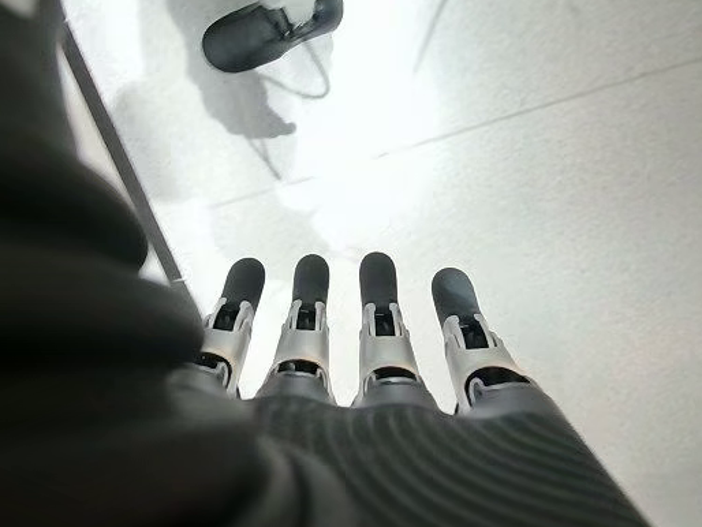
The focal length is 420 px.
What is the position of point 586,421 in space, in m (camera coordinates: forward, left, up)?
(0.734, -0.368, -0.247)

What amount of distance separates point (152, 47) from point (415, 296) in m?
0.484

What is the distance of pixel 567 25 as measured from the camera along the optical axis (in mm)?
546

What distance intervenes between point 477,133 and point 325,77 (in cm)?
21.2

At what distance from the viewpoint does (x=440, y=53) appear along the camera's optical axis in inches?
21.28

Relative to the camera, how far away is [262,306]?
627mm

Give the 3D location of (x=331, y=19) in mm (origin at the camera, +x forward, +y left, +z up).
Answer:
(503, 24, 292)

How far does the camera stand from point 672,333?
703mm

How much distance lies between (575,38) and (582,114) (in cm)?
9.2

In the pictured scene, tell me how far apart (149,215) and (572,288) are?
611 mm

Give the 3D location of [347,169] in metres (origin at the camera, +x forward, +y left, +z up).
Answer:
(0.574, 0.005, 0.128)

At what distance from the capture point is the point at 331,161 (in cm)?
56.9

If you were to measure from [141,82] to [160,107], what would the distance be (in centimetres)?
3.6

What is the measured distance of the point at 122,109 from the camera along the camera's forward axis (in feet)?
1.726

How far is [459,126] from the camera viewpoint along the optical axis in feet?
1.875

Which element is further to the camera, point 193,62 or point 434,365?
point 434,365

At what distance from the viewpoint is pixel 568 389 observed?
71.4 cm

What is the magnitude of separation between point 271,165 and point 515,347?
45.5 cm

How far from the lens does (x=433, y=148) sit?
57.7cm
